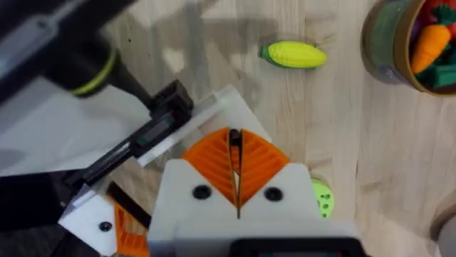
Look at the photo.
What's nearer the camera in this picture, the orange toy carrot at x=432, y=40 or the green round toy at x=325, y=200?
orange toy carrot
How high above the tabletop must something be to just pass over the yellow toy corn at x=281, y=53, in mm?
32
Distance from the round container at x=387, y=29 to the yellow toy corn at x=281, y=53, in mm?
127
